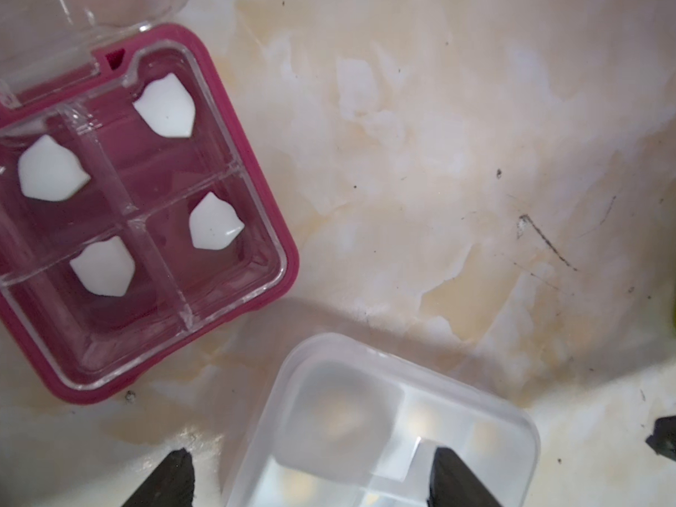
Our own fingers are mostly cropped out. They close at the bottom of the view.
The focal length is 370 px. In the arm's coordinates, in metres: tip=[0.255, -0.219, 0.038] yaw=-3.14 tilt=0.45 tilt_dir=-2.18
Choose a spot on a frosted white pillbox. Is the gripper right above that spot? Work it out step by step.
Frosted white pillbox: pixel (376, 462)
Spot straight below the gripper: (297, 458)
Gap right in the picture ≈ 0.024 m
Gap up in the picture ≈ -0.005 m
Picture right, in the arm's axes = (cos(yaw), sin(yaw)) = (cos(-3.14), sin(-3.14)) = (-1.000, -0.002)
Picture up, in the arm's axes = (-sin(yaw), cos(yaw)) = (0.002, -1.000)
Move = gap right × picture right + gap up × picture up = 0.024 × (-1.000, -0.002) + (-0.005) × (0.002, -1.000) = (-0.024, 0.005) m
New position = tip + move = (0.255, -0.219) + (-0.024, 0.005) = (0.231, -0.214) m
Distance to move = √((-0.024)² + 0.005²) = 0.025 m
Lined up (within 0.02 m)? 0.025 ≥ 0.02, so no
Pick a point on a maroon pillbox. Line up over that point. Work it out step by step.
Maroon pillbox: pixel (104, 214)
Spot straight below the gripper: (297, 458)
Gap right in the picture ≈ -0.047 m
Gap up in the picture ≈ 0.062 m
Picture right, in the arm's axes = (cos(yaw), sin(yaw)) = (cos(-3.14), sin(-3.14)) = (-1.000, -0.002)
Picture up, in the arm's axes = (-sin(yaw), cos(yaw)) = (0.002, -1.000)
Move = gap right × picture right + gap up × picture up = -0.047 × (-1.000, -0.002) + 0.062 × (0.002, -1.000) = (0.047, -0.062) m
New position = tip + move = (0.255, -0.219) + (0.047, -0.062) = (0.302, -0.281) m
Distance to move = √(0.047² + (-0.062)²) = 0.078 m
Already lined up (within 0.02 m)? 0.078 ≥ 0.02, so no
